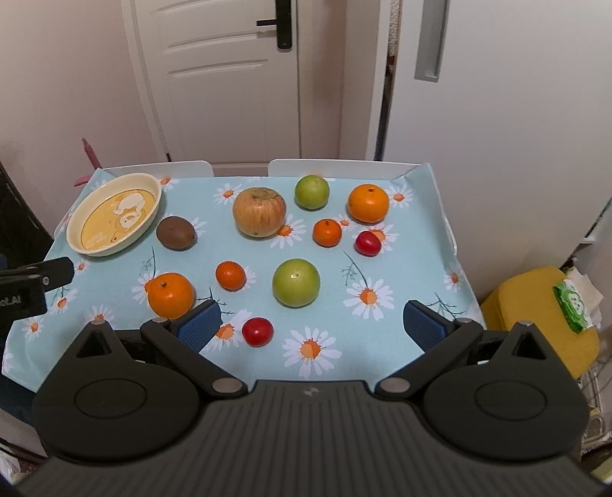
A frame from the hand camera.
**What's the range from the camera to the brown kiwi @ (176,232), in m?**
approximately 0.365 m

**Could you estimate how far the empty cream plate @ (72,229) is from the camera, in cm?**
approximately 37.7 cm

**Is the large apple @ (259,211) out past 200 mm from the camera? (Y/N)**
Y

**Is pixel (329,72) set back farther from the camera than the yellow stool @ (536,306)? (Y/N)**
Y

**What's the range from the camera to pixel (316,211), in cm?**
approximately 43.5 cm

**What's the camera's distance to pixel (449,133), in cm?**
approximately 48.2 cm

